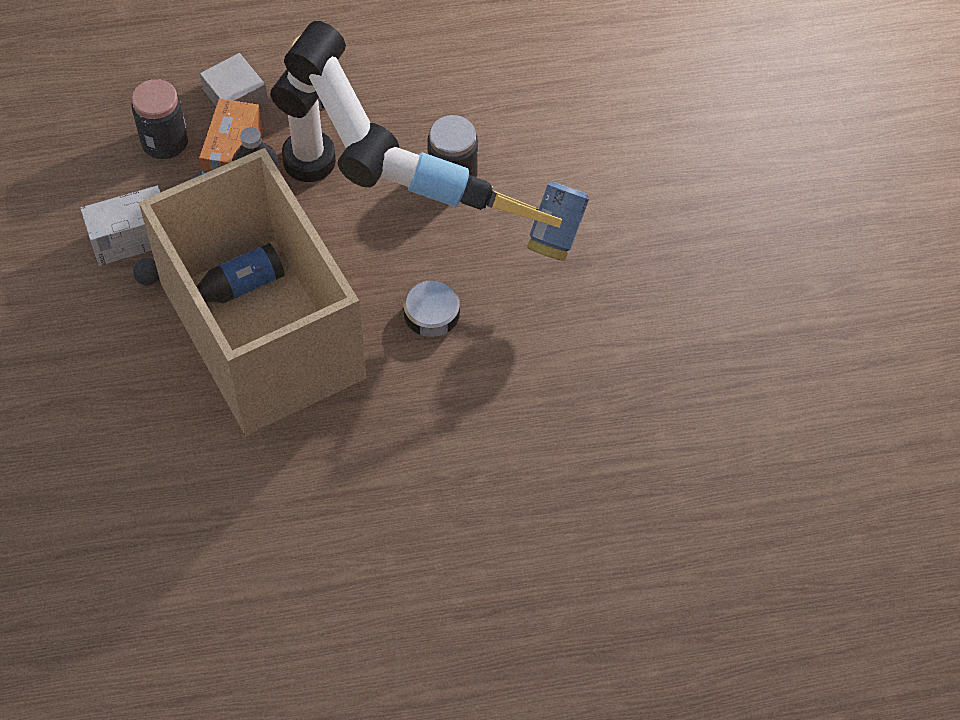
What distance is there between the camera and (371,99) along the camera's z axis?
2882mm

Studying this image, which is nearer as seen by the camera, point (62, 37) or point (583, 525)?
point (583, 525)

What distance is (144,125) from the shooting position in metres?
2.74

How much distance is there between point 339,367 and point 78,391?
39.7cm

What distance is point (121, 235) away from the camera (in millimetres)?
2669

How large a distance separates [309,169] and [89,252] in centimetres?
36.6

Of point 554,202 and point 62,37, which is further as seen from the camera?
point 62,37

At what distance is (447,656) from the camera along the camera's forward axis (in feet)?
7.88

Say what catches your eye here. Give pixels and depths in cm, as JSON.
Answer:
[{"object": "can", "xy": [431, 308], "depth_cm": 264.0}]

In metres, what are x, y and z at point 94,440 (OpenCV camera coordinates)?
(-0.564, 0.118, 2.563)

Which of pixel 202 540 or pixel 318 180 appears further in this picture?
pixel 318 180

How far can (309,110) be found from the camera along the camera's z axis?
264.6 cm

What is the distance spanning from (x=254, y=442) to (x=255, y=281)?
0.26 meters

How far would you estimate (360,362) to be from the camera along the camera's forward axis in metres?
2.57

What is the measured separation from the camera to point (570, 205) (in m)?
2.56

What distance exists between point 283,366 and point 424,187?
0.33m

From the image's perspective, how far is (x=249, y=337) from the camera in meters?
2.65

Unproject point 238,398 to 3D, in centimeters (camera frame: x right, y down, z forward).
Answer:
(-34.1, 5.4, 247.2)
